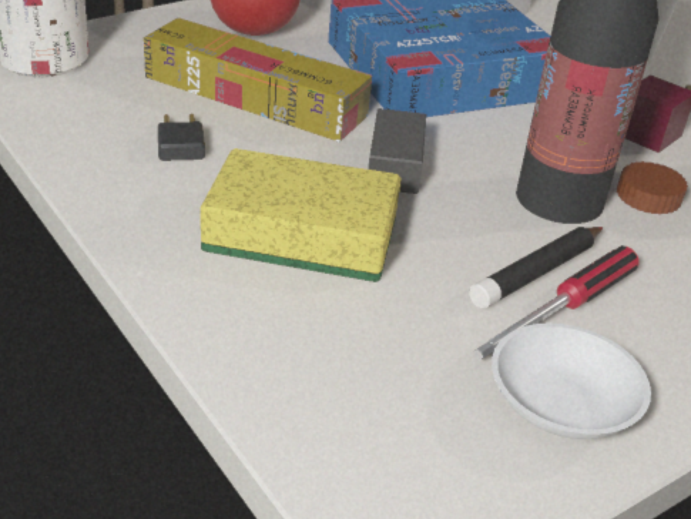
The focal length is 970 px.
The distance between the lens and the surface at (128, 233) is 61.3 cm.
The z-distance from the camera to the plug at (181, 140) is 68.0 cm.
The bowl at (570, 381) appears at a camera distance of 53.4 cm.
